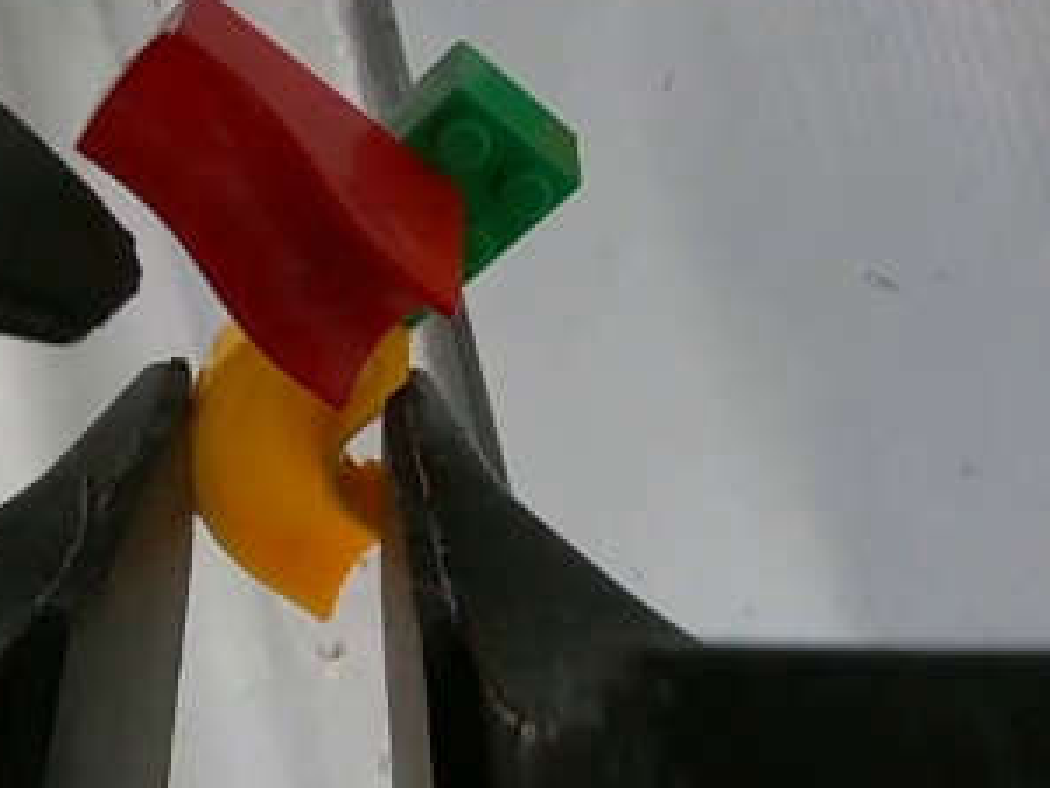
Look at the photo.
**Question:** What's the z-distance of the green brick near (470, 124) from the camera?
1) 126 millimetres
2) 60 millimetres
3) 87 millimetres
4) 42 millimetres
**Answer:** 1

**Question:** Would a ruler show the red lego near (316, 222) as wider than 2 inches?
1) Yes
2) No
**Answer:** 2

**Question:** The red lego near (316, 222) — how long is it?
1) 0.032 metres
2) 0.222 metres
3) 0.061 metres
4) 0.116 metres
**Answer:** 1

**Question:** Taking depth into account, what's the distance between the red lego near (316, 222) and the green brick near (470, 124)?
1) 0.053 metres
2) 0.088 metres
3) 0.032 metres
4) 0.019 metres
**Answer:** 4

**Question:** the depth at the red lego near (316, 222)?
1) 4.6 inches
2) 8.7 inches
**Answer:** 1

